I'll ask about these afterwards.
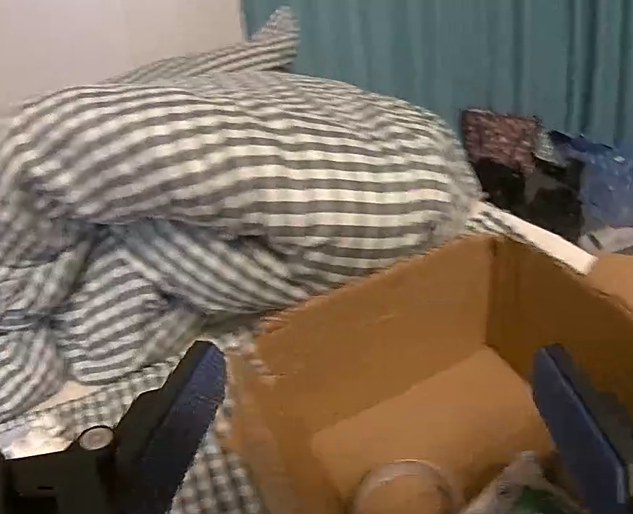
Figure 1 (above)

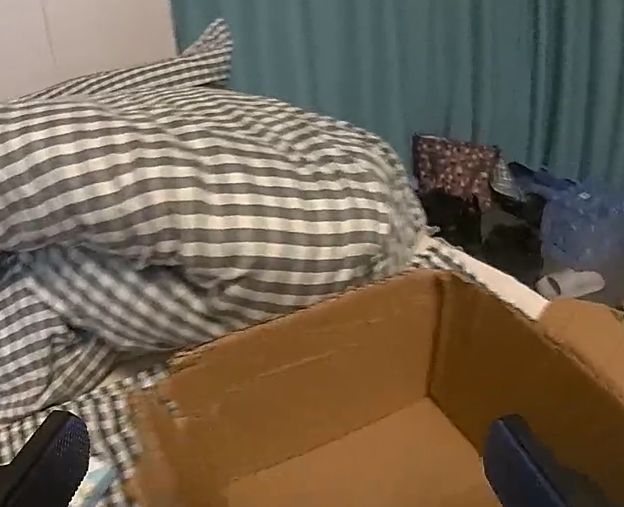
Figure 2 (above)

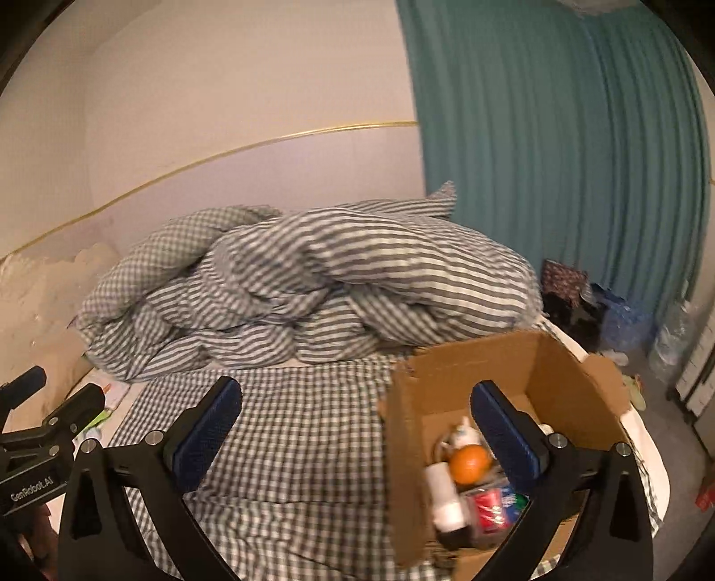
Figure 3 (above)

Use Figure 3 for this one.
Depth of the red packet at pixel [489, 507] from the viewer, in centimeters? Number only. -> 20.9
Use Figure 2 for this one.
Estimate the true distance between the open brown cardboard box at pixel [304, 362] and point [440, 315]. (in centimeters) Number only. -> 12.0
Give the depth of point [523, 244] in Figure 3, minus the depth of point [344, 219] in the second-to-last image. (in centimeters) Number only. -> 121.9
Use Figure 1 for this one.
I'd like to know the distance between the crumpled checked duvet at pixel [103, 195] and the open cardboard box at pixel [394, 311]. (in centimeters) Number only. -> 27.0
